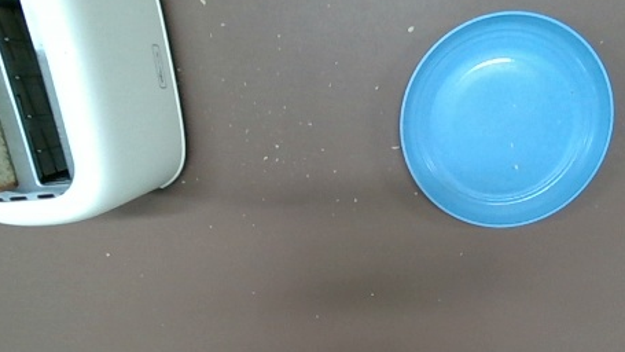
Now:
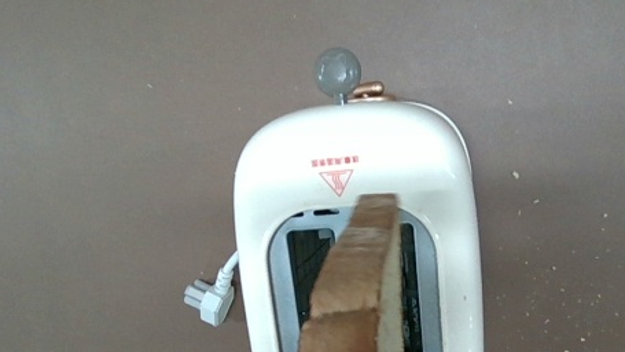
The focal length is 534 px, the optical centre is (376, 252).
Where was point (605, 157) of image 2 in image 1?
out of view
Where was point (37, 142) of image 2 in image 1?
out of view
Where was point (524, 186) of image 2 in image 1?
[212, 12]
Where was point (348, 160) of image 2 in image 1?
out of view
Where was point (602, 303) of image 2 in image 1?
[288, 114]
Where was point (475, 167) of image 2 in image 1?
out of view
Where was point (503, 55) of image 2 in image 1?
out of view
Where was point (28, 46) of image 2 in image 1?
out of view
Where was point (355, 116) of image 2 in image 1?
out of view
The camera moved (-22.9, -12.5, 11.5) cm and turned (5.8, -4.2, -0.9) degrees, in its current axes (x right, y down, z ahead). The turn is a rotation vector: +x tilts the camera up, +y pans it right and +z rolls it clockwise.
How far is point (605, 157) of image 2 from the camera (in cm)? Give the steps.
Same point in image 1: out of view, so can't triangulate
Estimated depth ≈ 40.3 cm
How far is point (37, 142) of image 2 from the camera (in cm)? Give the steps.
Same point in image 1: out of view, so can't triangulate
Estimated depth ≈ 45.3 cm
